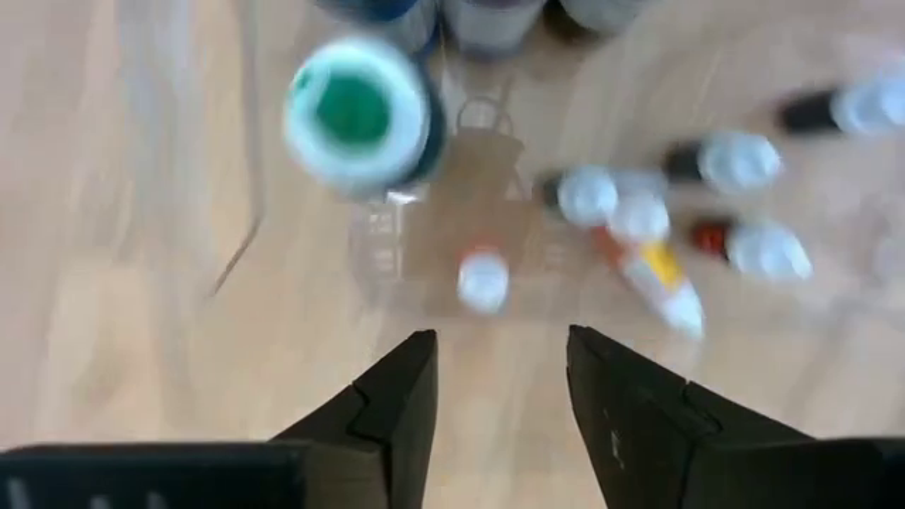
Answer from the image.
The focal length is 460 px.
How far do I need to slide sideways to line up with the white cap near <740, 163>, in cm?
right by 7.9 centimetres
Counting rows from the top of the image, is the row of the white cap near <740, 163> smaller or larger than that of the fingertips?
smaller
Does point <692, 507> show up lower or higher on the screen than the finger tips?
lower
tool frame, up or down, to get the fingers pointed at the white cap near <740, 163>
up
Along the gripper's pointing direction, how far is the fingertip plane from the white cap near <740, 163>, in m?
0.048 metres
